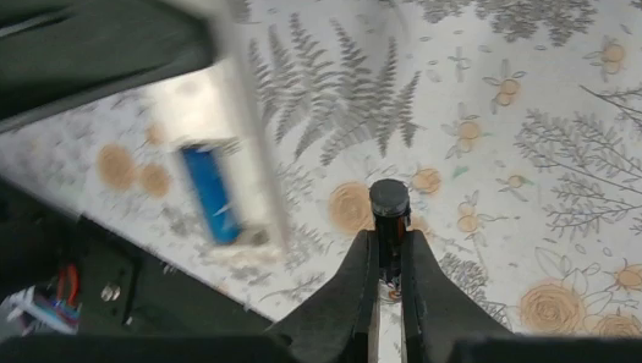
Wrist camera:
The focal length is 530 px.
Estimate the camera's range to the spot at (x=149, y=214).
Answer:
45.8 cm
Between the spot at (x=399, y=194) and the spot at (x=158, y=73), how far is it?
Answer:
7.5 cm
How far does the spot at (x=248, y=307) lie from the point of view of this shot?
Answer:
43.1 cm
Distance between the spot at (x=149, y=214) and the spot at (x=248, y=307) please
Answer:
11.4 cm
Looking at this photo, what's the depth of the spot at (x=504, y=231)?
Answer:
32.7 cm
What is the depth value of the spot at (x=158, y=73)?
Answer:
15.4 cm
